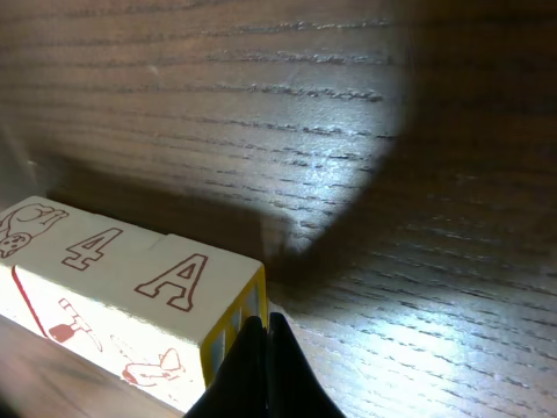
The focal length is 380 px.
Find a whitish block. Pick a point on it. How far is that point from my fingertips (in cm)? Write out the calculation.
Where the fingertips would meet: at (255, 345), depth ~ 9.5 cm
Whitish block: at (139, 296), depth ~ 8.7 cm
Forward = object depth - fingertip depth = 8.7 - 9.5 = -0.8 cm
Right of the fingertips ~ -2.7 cm
Down from the fingertips ~ -1.4 cm
Straight-line distance = sqrt(forward**2 + right**2 + down**2) = sqrt((-0.8)**2 + (-2.7)**2 + (-1.4)**2) = 3.1 cm
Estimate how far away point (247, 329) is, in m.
0.081
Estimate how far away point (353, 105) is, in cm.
6.5
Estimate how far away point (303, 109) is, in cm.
7.0
